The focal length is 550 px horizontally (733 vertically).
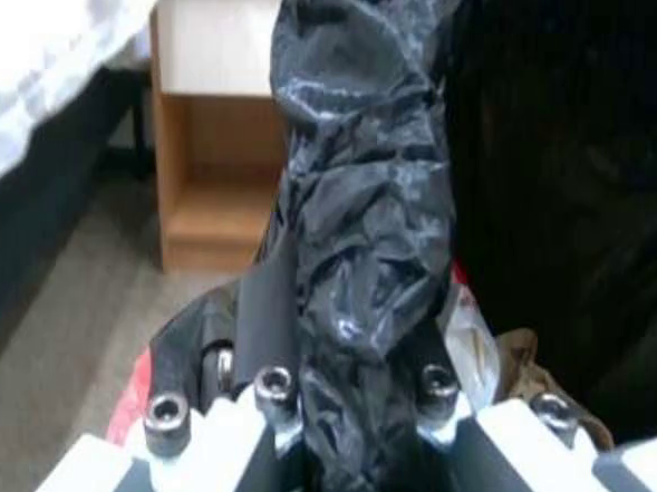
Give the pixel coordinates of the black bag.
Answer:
[365,224]

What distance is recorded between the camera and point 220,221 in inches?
41.09

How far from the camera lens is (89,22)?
64.4 centimetres

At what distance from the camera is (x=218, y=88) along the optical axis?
2.970 feet

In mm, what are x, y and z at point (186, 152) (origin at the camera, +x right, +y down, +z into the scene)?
(-304, -150, 1141)

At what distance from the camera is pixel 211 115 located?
122.0cm

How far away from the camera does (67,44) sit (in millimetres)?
593

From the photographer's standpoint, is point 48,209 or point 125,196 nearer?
point 48,209

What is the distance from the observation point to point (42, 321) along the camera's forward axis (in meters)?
0.886

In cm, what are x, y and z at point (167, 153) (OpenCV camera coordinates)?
(-29.4, -12.7, 97.1)

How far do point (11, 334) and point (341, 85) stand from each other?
92.2 centimetres

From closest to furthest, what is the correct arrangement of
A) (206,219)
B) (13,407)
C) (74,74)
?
1. (74,74)
2. (13,407)
3. (206,219)

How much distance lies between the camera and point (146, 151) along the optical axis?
4.195 ft

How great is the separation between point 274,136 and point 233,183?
0.150m

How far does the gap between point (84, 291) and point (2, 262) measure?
15.48 inches

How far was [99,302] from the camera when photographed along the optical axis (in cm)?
94.1

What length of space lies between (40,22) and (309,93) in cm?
53.6

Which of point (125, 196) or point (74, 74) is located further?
point (125, 196)
